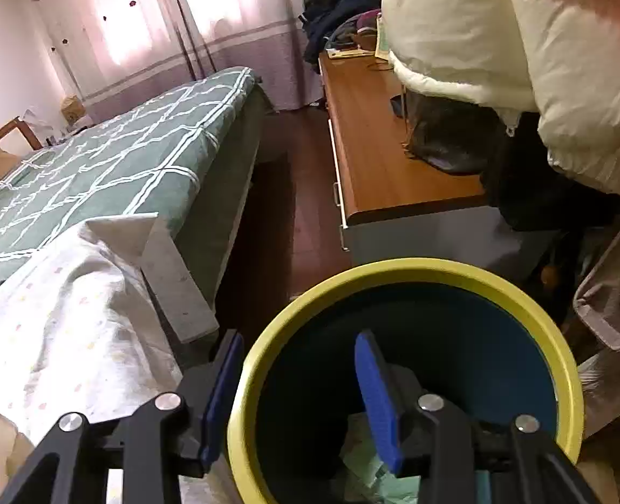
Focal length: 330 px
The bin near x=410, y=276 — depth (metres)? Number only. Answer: 0.255
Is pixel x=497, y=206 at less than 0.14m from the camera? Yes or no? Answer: no
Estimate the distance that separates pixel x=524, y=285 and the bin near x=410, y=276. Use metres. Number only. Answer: 0.498
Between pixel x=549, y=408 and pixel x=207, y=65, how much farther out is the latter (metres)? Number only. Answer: 2.213
